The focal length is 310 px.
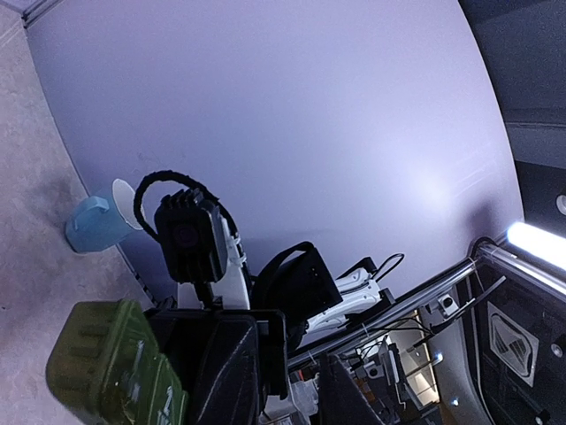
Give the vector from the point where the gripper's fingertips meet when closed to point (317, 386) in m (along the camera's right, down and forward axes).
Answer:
(0.144, 0.711, 1.135)

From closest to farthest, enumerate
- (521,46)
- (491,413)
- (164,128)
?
(164,128) → (521,46) → (491,413)

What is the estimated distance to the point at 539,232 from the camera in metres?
0.535

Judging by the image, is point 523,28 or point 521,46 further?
point 521,46

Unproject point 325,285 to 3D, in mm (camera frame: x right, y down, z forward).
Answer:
(36, 64, 271)

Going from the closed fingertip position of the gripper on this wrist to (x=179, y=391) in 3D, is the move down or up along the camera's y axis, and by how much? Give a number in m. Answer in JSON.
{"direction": "down", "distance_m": 0.021}

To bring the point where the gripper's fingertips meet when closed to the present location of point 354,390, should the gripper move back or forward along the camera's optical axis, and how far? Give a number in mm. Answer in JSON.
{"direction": "back", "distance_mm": 24}

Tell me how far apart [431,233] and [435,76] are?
367 mm

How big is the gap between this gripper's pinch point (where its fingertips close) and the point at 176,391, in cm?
4.8

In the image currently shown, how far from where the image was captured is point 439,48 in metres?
0.587

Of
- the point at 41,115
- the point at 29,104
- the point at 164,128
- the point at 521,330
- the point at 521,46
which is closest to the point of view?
the point at 29,104

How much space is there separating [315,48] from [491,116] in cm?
47.5

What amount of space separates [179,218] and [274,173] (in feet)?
1.497

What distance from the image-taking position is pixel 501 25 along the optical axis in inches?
79.19

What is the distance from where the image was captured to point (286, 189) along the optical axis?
0.623 metres

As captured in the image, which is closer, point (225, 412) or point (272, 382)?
point (225, 412)

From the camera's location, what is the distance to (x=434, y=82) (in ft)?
1.989

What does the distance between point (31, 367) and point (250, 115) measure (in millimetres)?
537

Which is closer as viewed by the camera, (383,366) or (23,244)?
(23,244)

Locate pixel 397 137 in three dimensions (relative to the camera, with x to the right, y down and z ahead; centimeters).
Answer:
(24.2, -16.1, 62.6)

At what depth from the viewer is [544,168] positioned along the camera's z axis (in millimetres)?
2127

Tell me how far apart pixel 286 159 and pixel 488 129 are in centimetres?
52.0

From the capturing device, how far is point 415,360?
16.649 ft

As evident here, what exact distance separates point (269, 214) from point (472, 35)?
667 millimetres

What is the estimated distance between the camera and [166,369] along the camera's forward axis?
9.9cm

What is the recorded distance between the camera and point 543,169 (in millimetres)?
2146

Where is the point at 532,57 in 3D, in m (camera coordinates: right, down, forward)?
(2.157, -1.352, 1.863)
